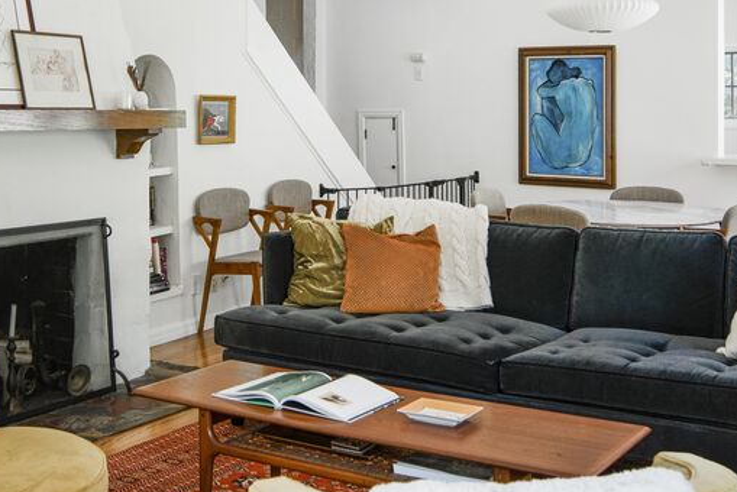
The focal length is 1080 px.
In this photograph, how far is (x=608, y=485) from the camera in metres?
1.64

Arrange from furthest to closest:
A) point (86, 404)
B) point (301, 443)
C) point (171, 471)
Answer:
point (86, 404)
point (171, 471)
point (301, 443)

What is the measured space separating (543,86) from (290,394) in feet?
19.8

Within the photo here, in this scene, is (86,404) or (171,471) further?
(86,404)

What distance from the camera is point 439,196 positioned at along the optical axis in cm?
900

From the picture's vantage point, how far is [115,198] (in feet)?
18.2

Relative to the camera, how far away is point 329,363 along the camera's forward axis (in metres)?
4.58

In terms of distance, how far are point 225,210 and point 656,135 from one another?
365cm

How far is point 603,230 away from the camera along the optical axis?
189 inches

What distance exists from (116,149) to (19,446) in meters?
2.72

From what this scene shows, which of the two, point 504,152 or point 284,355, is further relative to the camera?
point 504,152

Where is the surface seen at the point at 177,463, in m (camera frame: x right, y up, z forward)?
(-0.75, -0.85, 4.28)

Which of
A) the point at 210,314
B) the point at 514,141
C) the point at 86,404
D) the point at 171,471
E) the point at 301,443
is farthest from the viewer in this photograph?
the point at 514,141

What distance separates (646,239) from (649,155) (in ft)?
13.3

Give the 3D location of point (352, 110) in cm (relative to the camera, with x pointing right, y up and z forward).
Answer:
(-15, 124, 981)

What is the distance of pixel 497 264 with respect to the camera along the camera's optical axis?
497 cm

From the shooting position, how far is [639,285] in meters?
4.61

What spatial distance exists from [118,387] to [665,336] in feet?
8.78

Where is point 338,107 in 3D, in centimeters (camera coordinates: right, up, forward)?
(-28, 128, 989)

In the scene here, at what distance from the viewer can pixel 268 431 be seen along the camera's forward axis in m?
3.58

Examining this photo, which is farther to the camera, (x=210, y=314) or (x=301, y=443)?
(x=210, y=314)

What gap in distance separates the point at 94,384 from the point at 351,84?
16.7 feet

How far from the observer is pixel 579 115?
876cm
